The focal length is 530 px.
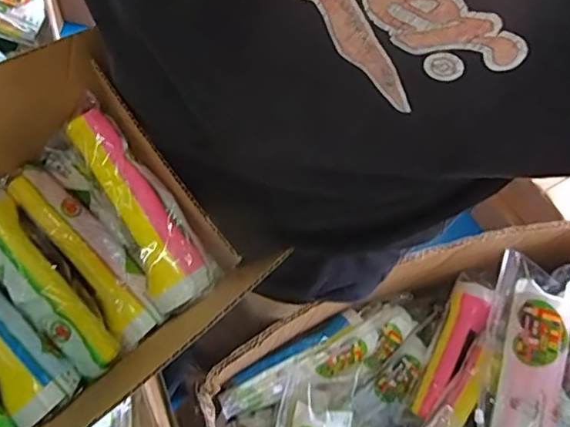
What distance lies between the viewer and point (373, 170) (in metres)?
0.254

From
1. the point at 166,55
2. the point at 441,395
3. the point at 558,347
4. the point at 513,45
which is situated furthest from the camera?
the point at 441,395

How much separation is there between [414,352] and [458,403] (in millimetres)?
75

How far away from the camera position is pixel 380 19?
0.181 metres

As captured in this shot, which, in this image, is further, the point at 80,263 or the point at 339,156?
the point at 80,263

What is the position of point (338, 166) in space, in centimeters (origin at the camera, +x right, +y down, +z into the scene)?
(2.5, -2.3, 25.8)

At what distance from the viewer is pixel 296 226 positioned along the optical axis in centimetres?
35.0

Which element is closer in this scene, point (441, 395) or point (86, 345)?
point (86, 345)

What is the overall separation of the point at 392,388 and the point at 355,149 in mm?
465

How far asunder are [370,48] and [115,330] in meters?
0.305

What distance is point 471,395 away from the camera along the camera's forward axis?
1.923ft

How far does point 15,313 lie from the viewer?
367 mm

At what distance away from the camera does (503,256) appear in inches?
23.82

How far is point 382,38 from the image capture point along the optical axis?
7.32 inches

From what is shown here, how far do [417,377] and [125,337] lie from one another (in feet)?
1.208

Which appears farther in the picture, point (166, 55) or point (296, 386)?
point (296, 386)

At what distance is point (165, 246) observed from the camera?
0.385 meters

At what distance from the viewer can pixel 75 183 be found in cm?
42.4

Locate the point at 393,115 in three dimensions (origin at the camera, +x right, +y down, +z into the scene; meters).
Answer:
(0.049, -0.045, 0.245)

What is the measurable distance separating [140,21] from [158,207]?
0.164 m

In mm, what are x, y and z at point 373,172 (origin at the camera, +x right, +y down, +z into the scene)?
(41, -20, 255)

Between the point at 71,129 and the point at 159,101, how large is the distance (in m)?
0.131

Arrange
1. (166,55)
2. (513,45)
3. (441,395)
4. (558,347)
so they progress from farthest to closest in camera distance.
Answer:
(441,395)
(558,347)
(166,55)
(513,45)
